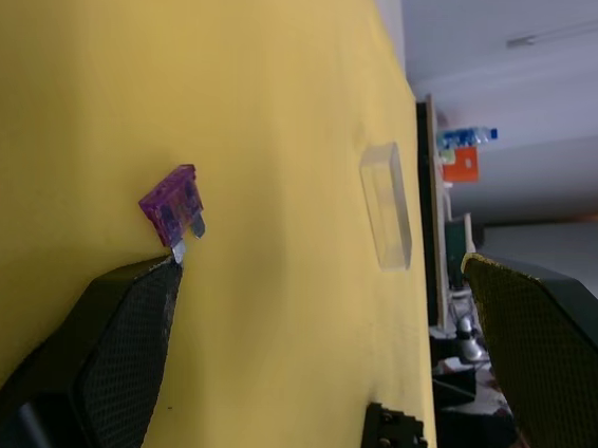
How far from the camera would you say the purple fuse near column 173, row 205 is, in millimeters? Reply in plain English. The purple fuse near column 173, row 205 has a depth from the camera of 95 millimetres.
Looking at this photo, what's the depth of pixel column 86, row 201, in millimeters? Reply in plain English. The range from the camera to pixel column 86, row 201 is 78 millimetres.
Work out how far pixel column 86, row 201 is from the purple fuse near column 173, row 205. Use millimeters. Reply in plain English. The distance separating pixel column 86, row 201 and the purple fuse near column 173, row 205 is roughly 21 millimetres.
Estimate, in the real 3D scene, the distance from pixel column 218, row 294 to pixel column 209, row 237. Use millimeters. Reply in plain English. The estimated distance from pixel column 209, row 237 to pixel column 218, row 294 is 16 millimetres.
